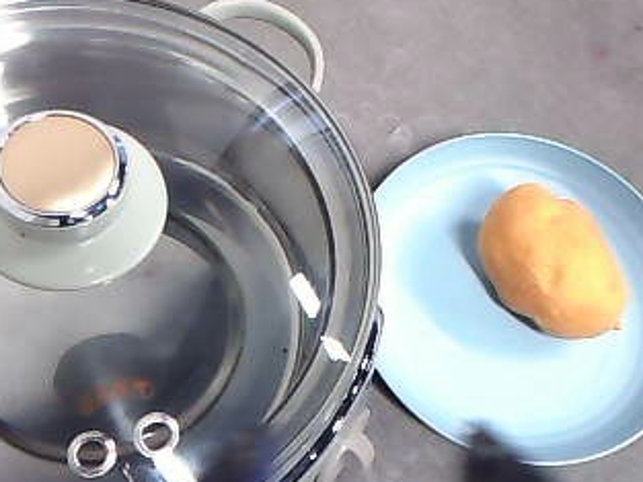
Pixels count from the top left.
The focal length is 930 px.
Seen from the camera, the blue plate at (600, 388) lies at a depth of 51.5 cm.
The distance from the golden-brown potato at (551, 259) to the blue plate at (600, 388) is 8.4 cm.
The depth of the golden-brown potato at (551, 259) is 49.4 cm.
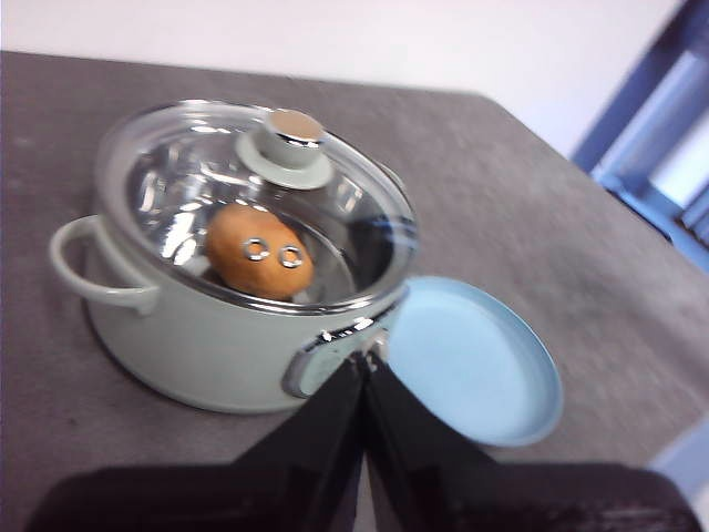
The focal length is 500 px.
Seen from the camera, the potato at (257, 251) lies at a depth of 38.2 cm.
The distance from the potato at (257, 251) to the spot at (161, 135) is 11.9 cm.
The depth of the spot at (466, 253) is 66.4 cm.
